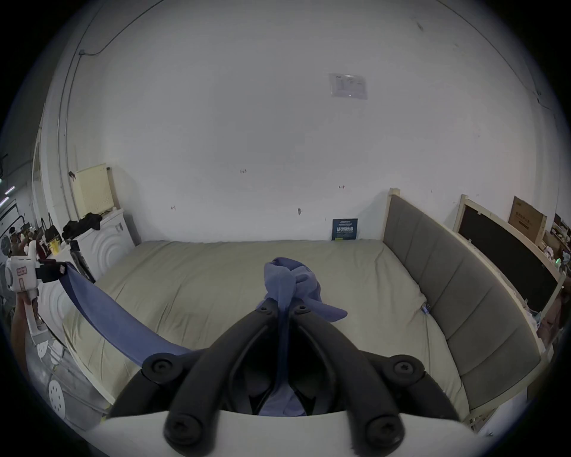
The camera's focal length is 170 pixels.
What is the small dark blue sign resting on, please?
A bed, against the wall
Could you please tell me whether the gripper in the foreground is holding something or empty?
The gripper is holding a piece of blue fabric.
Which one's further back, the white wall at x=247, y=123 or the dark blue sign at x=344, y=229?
It would be the dark blue sign.
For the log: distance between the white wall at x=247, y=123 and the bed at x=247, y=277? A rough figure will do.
I'd say 90 cm.
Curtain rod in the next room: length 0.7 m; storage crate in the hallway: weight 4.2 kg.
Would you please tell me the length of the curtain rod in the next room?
The curtain rod in the next room is 0.7 m long.
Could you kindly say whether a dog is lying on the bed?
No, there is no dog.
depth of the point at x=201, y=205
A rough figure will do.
Roughly 115 cm from the viewpoint.
